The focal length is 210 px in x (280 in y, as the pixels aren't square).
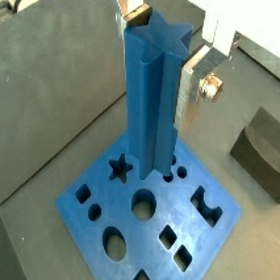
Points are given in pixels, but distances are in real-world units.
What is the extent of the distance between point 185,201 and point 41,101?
0.31 m

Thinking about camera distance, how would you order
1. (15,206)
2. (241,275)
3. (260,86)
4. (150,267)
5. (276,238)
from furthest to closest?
(260,86) > (15,206) > (276,238) > (241,275) > (150,267)

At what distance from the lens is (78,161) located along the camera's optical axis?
1.432ft

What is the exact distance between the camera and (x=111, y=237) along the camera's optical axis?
371mm

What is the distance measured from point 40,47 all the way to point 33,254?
0.934 feet

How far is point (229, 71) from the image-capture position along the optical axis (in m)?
0.54

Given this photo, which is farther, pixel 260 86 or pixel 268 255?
pixel 260 86

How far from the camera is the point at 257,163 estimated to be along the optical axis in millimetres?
391

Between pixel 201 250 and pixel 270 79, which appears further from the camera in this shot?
pixel 270 79

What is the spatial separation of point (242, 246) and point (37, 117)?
427mm

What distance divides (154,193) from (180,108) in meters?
0.25

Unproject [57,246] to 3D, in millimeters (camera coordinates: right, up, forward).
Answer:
(-147, -142, 370)

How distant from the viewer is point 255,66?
0.54 metres

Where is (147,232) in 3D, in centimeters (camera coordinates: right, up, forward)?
(1.3, -11.0, 33.0)

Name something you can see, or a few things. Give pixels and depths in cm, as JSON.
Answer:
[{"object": "wide blue block", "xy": [140, 235], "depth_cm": 32.8}]

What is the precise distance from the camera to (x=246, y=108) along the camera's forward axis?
1.600 feet

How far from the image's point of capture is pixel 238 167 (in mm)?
426

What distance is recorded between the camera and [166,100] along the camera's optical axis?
134 millimetres
